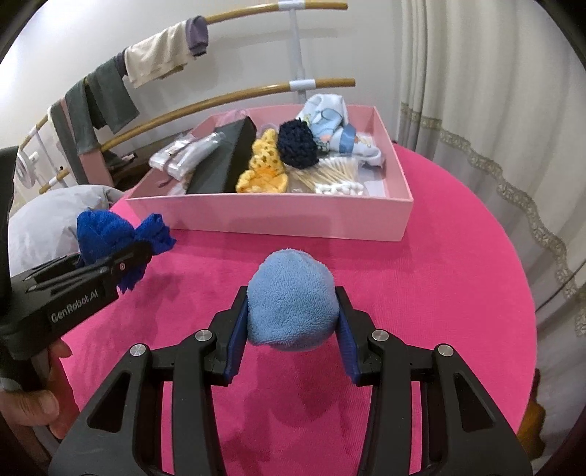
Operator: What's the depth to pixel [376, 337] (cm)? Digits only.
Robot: 7.4
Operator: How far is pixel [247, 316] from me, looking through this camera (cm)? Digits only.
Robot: 9.7
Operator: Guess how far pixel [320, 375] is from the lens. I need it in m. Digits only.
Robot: 0.126
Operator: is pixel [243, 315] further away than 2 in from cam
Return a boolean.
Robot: True
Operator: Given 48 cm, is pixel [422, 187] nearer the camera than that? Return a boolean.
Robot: True
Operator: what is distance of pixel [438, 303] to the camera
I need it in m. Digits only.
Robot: 0.144
